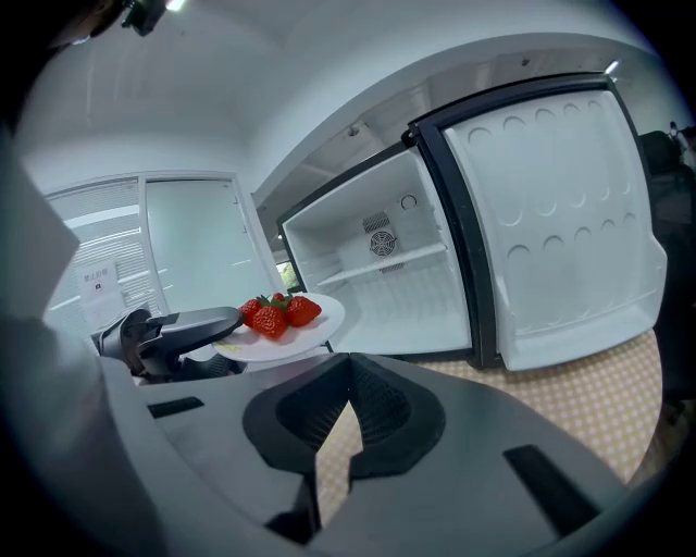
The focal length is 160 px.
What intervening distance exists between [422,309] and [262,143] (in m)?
2.147

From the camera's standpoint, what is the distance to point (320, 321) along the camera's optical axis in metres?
0.175

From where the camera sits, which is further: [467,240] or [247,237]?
[247,237]

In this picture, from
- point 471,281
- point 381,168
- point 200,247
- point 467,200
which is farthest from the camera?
point 200,247

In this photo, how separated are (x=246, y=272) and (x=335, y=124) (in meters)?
1.536

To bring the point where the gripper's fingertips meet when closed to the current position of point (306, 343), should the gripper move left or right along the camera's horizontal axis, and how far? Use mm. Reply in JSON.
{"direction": "left", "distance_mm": 33}

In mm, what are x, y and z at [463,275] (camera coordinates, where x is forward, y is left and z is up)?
(250, -196, -2)

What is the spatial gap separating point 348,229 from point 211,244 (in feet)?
4.508

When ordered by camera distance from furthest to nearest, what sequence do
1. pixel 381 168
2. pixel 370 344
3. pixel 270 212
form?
1. pixel 270 212
2. pixel 370 344
3. pixel 381 168

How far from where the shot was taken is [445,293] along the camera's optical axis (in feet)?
1.540

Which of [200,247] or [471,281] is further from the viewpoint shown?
[200,247]

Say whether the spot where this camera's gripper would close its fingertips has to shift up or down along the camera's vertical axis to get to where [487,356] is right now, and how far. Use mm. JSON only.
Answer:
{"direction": "down", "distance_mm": 103}

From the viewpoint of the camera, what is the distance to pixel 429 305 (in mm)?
502

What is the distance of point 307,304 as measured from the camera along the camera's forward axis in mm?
179

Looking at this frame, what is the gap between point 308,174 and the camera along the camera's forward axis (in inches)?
137.04

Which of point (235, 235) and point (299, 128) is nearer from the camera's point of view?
point (299, 128)

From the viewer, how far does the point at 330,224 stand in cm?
55.8

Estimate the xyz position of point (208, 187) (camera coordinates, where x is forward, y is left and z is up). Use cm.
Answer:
(120.5, 139.6, 85.6)

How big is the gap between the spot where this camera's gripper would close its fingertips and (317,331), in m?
0.058

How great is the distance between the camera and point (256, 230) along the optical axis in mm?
1551

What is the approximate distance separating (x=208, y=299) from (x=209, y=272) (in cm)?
23.0

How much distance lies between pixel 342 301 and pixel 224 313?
440 millimetres

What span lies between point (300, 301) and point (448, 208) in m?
0.249

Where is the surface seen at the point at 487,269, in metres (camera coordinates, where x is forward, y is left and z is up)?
(0.206, -0.209, 0.008)

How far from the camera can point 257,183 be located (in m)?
1.530

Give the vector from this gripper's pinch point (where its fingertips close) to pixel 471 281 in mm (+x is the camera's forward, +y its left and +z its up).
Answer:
(124, -203, 42)

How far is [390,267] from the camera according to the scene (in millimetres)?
543
